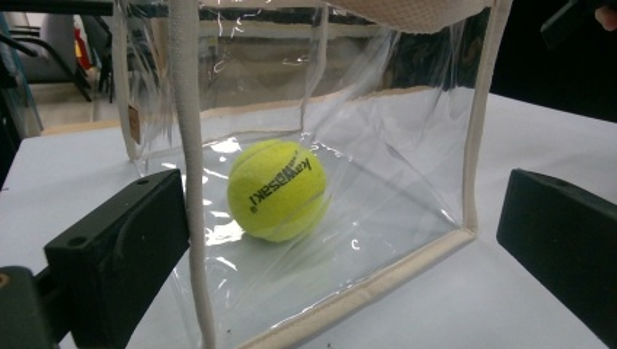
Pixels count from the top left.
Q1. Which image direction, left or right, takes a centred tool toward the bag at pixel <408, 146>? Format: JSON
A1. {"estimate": "right"}

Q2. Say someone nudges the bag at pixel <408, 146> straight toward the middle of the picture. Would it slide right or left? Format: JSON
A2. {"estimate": "left"}

